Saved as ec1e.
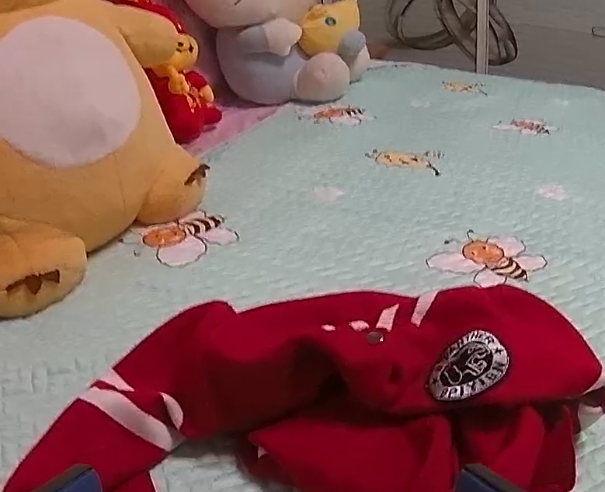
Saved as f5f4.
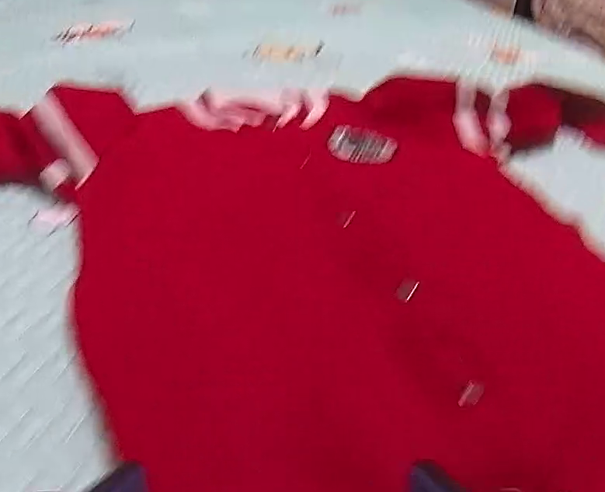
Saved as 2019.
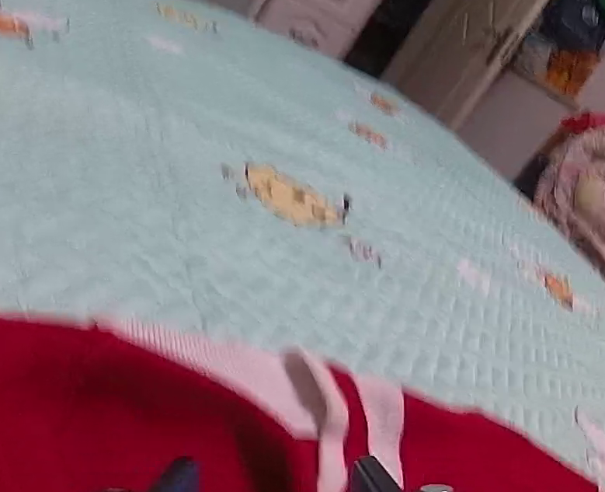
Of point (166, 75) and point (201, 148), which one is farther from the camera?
Point (166, 75) lies farther out.
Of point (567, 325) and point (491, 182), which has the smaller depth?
The nearer one is point (567, 325).
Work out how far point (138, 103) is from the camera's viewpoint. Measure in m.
Estimated at 0.461 m.
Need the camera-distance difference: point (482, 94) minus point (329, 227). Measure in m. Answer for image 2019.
2.095 m more distance.
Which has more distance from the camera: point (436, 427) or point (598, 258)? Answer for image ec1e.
Point (598, 258).
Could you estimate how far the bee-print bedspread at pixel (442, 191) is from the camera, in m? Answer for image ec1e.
Approximately 0.872 m.
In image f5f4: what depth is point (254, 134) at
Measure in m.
I'd estimate 0.552 m.
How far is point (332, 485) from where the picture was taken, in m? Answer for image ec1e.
I'd say 0.372 m.
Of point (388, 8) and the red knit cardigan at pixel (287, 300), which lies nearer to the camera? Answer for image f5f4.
Closer: the red knit cardigan at pixel (287, 300)
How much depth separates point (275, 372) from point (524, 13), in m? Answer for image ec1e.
It's 1.813 m deeper.
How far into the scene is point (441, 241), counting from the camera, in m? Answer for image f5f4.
About 0.429 m.
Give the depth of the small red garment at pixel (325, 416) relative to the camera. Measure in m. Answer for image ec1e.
Roughly 0.420 m from the viewpoint.
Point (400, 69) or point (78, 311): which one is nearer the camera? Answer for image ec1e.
Point (78, 311).
